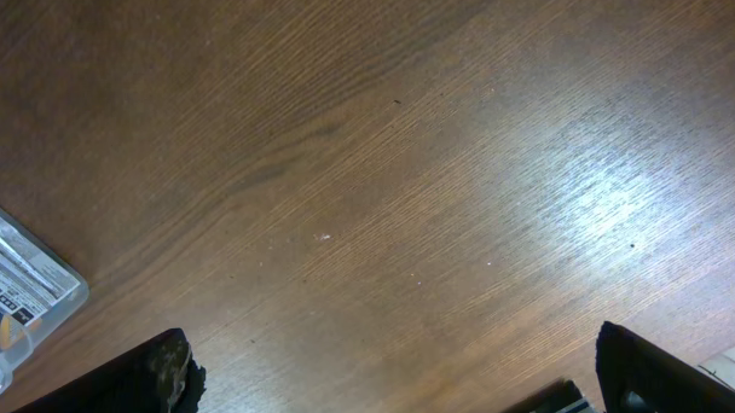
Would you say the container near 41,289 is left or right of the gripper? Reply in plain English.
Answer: left
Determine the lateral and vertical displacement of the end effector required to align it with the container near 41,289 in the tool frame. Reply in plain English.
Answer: Move the gripper 24.3 centimeters to the left and 9.8 centimeters down.
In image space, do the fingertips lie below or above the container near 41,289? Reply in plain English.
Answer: The fingertips appear below the container near 41,289 in the picture.
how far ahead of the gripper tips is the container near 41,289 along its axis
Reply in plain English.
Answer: Around 15.6 centimeters to go.
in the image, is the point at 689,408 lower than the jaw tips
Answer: Yes.
